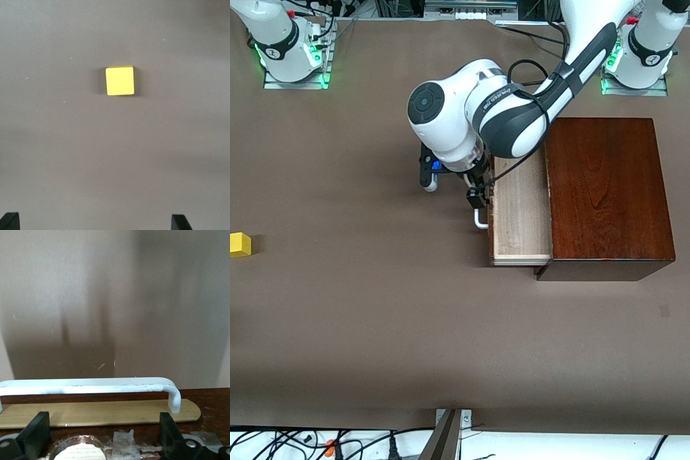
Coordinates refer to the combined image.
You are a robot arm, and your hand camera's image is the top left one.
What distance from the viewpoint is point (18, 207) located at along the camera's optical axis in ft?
2.008

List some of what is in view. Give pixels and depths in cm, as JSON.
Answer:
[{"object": "yellow block", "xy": [120, 81], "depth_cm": 47.0}]

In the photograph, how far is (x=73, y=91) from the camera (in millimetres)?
532

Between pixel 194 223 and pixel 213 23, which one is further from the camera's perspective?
pixel 194 223

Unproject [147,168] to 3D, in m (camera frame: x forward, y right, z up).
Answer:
(0.565, 0.072, -0.119)

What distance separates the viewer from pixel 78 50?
20.10 inches

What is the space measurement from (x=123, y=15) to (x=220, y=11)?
0.178m

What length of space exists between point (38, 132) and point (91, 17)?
261 mm

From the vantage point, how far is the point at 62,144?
22.15 inches

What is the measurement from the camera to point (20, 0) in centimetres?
49.4

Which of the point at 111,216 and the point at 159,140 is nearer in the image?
the point at 159,140

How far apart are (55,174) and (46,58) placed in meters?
0.256

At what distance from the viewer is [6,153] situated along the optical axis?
577mm

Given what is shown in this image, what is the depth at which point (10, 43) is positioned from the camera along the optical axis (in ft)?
1.688

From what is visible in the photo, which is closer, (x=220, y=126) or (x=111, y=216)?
(x=220, y=126)

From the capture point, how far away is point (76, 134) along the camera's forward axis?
21.84 inches

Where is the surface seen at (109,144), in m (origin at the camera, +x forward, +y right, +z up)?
(0.556, -0.013, -0.065)

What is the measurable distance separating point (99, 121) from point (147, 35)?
0.642ft
